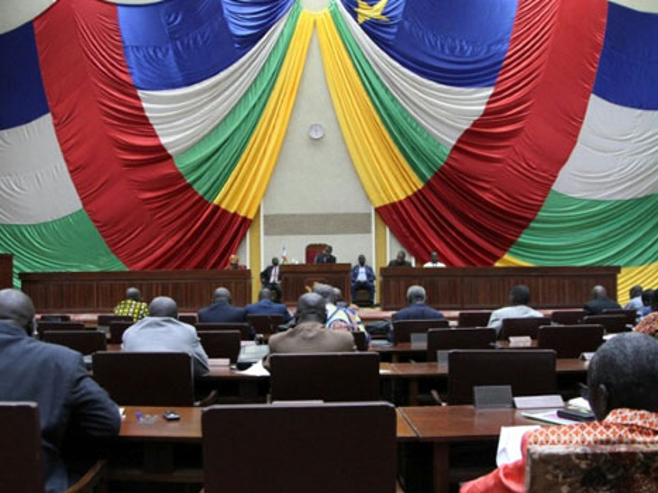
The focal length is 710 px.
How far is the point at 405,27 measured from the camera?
39.6 ft

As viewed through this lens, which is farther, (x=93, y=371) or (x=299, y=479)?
(x=93, y=371)

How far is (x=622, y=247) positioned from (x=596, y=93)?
2.68m

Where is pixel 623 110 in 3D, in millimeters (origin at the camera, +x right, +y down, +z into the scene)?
(5080, -2347, 12341)

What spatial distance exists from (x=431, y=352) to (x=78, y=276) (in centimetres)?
818

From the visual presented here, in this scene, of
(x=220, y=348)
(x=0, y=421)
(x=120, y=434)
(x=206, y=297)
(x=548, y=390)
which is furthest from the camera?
(x=206, y=297)

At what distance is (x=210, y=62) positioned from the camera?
1207 centimetres

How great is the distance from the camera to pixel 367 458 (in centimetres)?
175

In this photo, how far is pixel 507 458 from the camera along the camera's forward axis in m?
1.91

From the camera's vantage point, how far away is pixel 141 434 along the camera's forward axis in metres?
2.26

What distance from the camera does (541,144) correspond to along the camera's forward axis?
12141 mm

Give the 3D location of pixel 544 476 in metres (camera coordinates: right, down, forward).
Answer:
(0.35, 0.38, 1.17)

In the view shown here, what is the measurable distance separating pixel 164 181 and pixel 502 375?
9.86 meters

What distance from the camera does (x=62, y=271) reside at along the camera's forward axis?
12.2 m

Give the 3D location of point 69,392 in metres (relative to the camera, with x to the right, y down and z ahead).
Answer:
(-0.75, 0.42, 2.03)

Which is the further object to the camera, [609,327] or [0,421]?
[609,327]

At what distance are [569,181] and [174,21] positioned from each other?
7.31m

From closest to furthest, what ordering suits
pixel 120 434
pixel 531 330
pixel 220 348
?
pixel 120 434 < pixel 220 348 < pixel 531 330

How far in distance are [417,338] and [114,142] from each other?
342 inches

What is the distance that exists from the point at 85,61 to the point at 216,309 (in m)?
7.70

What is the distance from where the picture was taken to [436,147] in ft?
39.6

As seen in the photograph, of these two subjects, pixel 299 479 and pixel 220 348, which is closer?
pixel 299 479

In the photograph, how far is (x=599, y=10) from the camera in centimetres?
1219
